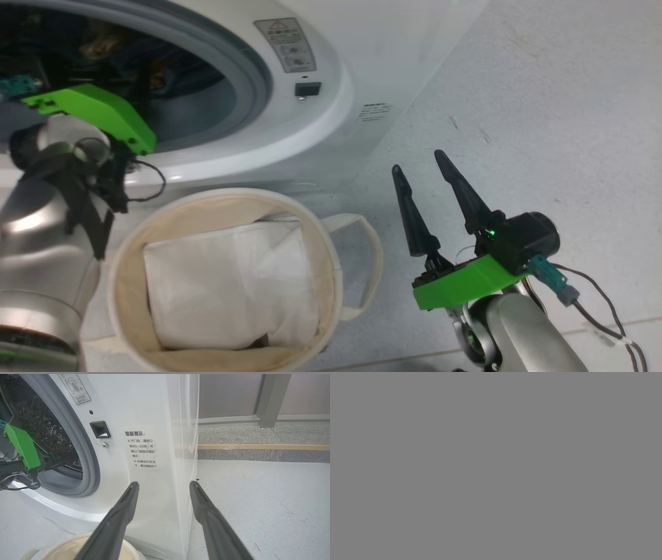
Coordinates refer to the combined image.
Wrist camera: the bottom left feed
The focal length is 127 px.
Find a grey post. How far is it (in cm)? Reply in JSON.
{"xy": [273, 399], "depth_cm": 78.0}
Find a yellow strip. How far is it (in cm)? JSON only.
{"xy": [257, 446], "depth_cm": 75.0}
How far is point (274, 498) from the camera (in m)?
0.591
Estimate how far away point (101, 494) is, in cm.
27.8
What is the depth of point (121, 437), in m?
0.142
